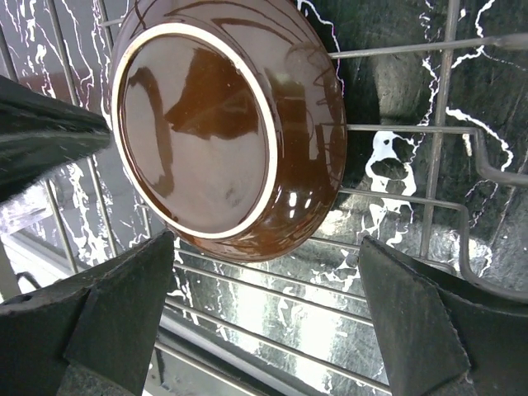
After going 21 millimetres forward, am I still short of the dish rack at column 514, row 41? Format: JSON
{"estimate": true}
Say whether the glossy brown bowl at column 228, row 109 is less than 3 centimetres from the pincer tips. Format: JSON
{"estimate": false}
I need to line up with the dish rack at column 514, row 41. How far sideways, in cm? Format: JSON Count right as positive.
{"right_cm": 9.6}
